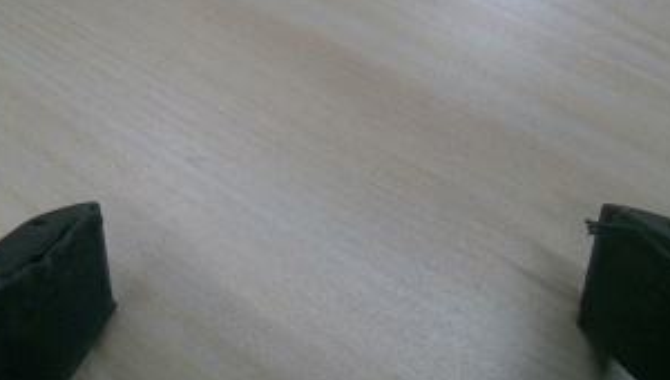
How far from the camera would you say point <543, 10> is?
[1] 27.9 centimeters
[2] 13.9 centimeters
[2] 13.9 centimeters
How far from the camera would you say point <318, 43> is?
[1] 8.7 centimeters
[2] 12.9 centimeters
[2] 12.9 centimeters
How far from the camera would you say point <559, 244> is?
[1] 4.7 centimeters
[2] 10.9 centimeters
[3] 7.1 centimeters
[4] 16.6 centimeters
[2] 10.9 centimeters
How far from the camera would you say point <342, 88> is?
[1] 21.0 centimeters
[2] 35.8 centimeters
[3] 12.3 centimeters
[3] 12.3 centimeters
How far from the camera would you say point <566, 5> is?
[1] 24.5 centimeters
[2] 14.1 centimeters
[2] 14.1 centimeters
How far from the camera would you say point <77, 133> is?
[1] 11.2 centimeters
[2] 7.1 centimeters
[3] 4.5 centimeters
[1] 11.2 centimeters
